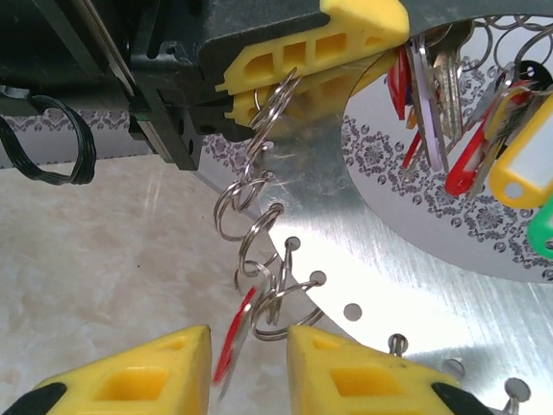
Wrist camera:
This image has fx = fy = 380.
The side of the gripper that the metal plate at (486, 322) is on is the right.
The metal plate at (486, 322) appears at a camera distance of 10 centimeters.
